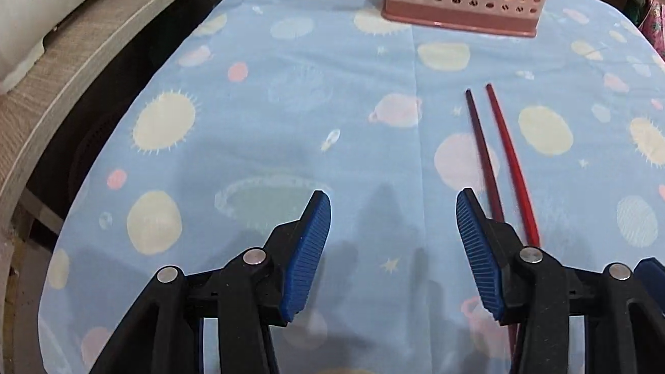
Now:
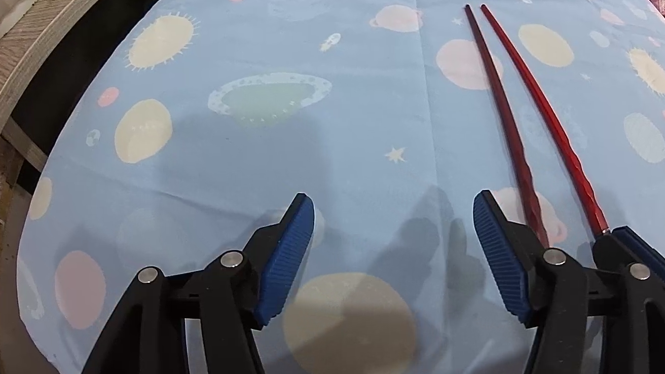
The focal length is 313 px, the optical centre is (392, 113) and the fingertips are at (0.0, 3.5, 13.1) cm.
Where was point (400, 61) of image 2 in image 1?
[398, 163]
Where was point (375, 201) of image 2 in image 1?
[370, 307]
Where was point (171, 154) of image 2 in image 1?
[181, 250]
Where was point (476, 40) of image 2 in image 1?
[475, 132]
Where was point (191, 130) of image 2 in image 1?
[199, 227]
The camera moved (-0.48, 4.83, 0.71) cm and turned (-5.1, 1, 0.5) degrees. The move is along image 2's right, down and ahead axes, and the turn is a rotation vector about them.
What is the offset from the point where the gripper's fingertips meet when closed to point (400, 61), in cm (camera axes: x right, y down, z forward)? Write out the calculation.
Same point in image 1: (398, 163)
Lens distortion: small
Without the rotation = (398, 163) rotated by (5.1, -1, -0.5) degrees = (393, 135)
Shift in y = 135 - 61 = 74 px
Pixels from centre = 135 - 113 = 22 px
Depth = (focal length * move down - pixels from centre * move ahead) / shift = (313 * 4.83 - 22 * 0.71) / 74 = (1511.79 - 15.62) / 74 = 1496.17 / 74 = 20.2 cm
Right of the camera = (x - centre x) * depth / focal length = (400 - 392) * 20.2 / 313 = 0.5 cm
Down from the camera = (y - centre y) * depth / focal length = (61 - 113) * 20.2 / 313 = -3.4 cm
Offset = (right, down, depth) - fingertips = (0.5, -3.4, 20.2) - (0.0, 3.5, 13.1) = (0.5, -6.9, 7.1) cm
Between the fingers? no
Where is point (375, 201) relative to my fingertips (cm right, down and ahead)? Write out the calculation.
Same point in image 1: (370, 307)
Lens distortion: too large to triangulate
Estimated depth ≈ 14.1 cm
Right of the camera = (x - centre x) * depth / focal length = (375 - 392) * 14.1 / 313 = -0.8 cm
Down from the camera = (y - centre y) * depth / focal length = (201 - 113) * 14.1 / 313 = 4.0 cm
Offset = (right, down, depth) - fingertips = (-0.8, 4.0, 14.1) - (0.0, 3.5, 13.1) = (-0.8, 0.5, 1.0) cm
Between the fingers? maybe
